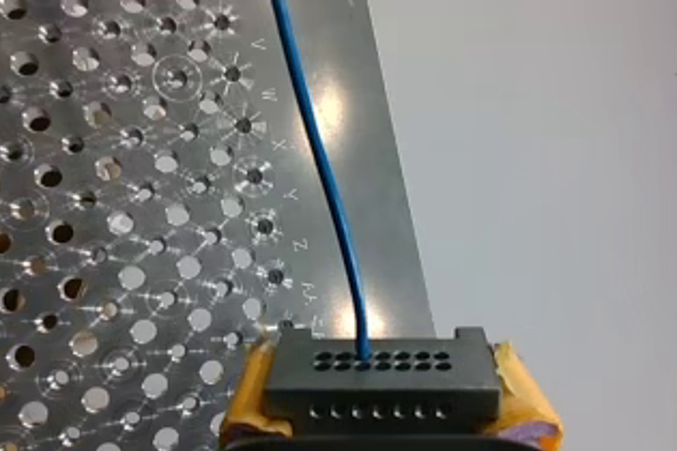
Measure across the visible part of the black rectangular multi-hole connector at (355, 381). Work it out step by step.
Actual size ≈ 4.0 cm
Endpoints: (269, 381), (499, 381)
Size in pixels = 499 - 269 = 230 px
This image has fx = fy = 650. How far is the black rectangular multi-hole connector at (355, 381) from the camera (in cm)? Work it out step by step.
Depth = focal length × actual size / size in pixels = 650 × 4.0 / 230 = 11.3 cm
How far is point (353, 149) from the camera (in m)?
0.265
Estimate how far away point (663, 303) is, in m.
0.976
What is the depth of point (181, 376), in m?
0.238
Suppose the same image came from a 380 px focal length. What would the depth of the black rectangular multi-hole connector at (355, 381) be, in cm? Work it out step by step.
Depth = focal length × actual size / size in pixels = 380 × 4.0 / 230 = 6.6 cm
